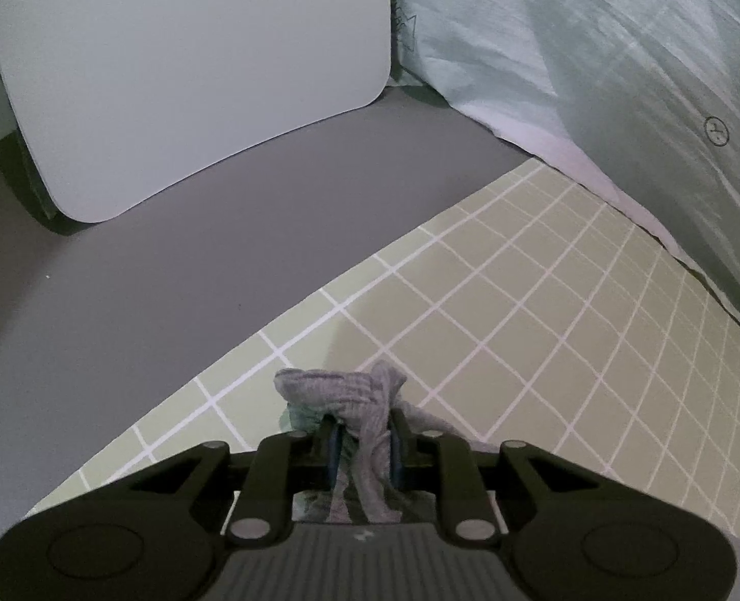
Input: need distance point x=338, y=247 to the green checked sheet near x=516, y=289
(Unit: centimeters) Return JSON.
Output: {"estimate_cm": 12.6}
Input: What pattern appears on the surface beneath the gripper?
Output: A grid of pale lines.
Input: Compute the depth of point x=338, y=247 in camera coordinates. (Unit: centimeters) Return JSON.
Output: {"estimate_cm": 25.7}
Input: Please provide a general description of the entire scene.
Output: A black gripper at the bottom of the view is positioned at a bunched piece of grey fabric, which lies over a pale green sheet with a white grid. A plain dark grey surface extends to the left, with a white panel with rounded corners above it. A pale, crinkled sheet-like material with a pinkish edge hangs or lies at the upper right.
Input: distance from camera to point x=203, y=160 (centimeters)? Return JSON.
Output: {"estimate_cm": 29.4}
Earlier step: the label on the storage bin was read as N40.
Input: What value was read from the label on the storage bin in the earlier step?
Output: The label on the storage bin was read as N40.
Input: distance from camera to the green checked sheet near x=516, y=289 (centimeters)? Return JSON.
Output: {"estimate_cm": 25.1}
